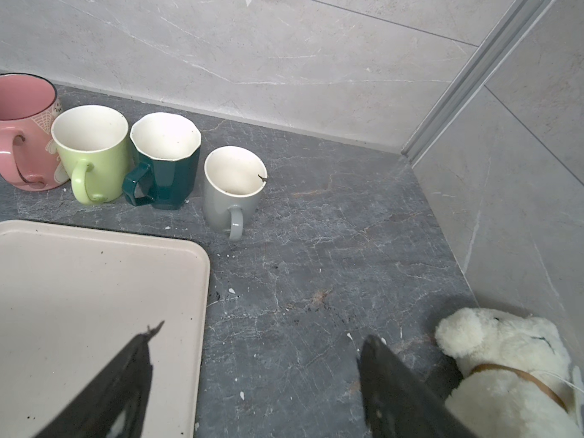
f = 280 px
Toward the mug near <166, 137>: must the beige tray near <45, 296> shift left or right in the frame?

Right.

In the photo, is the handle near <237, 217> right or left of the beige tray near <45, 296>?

Right.

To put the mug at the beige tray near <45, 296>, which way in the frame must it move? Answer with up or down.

Down.

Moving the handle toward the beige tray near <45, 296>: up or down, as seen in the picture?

Down.

